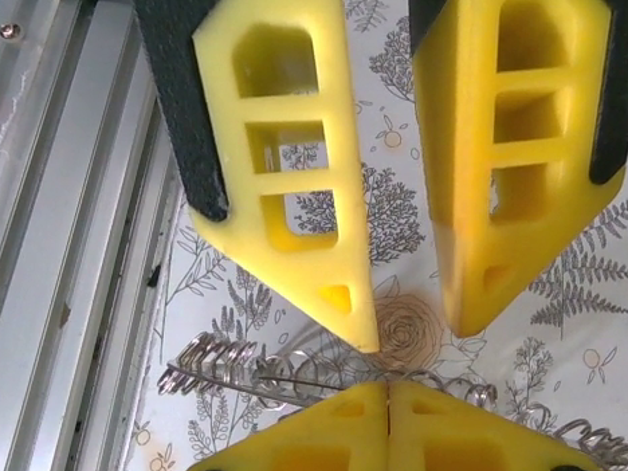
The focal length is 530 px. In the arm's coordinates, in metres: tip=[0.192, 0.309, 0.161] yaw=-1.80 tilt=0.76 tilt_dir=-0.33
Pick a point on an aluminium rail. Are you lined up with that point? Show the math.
Aluminium rail: at (40, 223)
Where the gripper would land, going straight down: (351, 393)
Offset right in the picture ≈ -0.148 m
Offset up in the picture ≈ 0.078 m
Picture right, in the arm's axes = (cos(yaw), sin(yaw)) = (cos(-1.80), sin(-1.80)) = (-0.227, -0.974)
Picture up, in the arm's axes = (-sin(yaw), cos(yaw)) = (0.974, -0.227)
Move = offset right * picture right + offset up * picture up = -0.148 * (-0.227, -0.974) + 0.078 * (0.974, -0.227) = (0.110, 0.126) m
New position = tip + move = (0.192, 0.309) + (0.110, 0.126) = (0.302, 0.435) m
Distance to move = sqrt(0.110^2 + 0.126^2) = 0.167 m
Lined up (within 0.02 m)? 0.167 >= 0.02, so no
